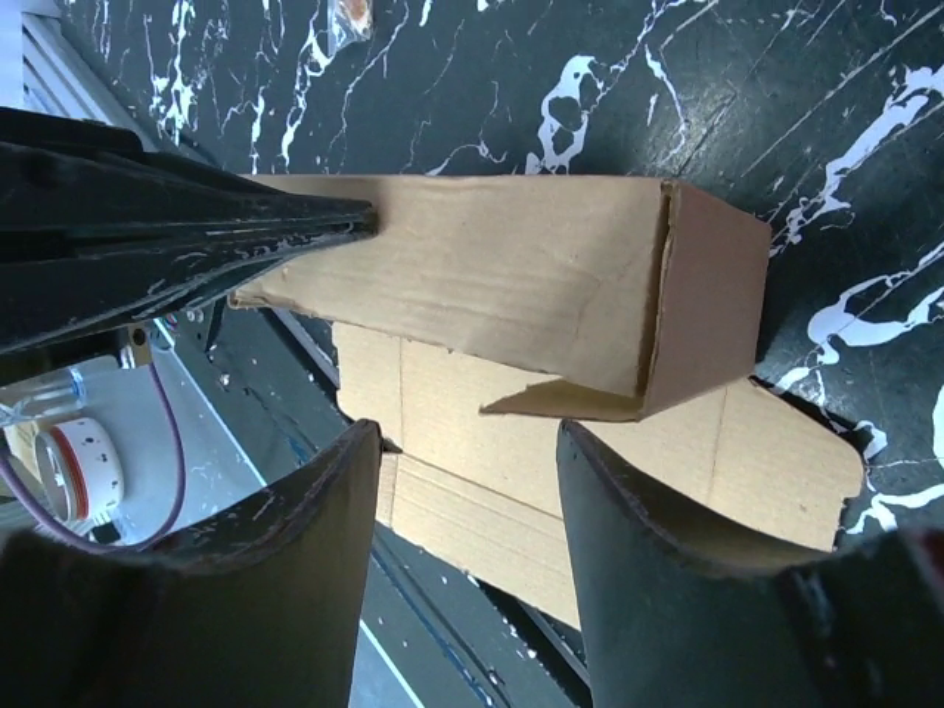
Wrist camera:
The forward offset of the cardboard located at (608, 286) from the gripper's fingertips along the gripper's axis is 1.9 centimeters.
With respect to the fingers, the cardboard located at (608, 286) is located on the right.
